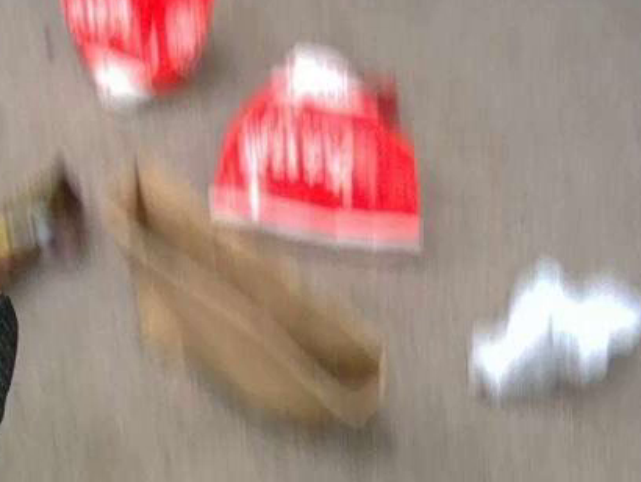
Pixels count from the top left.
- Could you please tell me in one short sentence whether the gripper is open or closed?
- I can't tell, because too little of the gripper is in view.
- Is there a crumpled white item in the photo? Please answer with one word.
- Yes
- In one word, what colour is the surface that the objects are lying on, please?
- Grey
- Which one is farther, camera-wise: the tan paper bag at (241, 302) or pixel (258, 147)?
- That's pixel (258, 147).
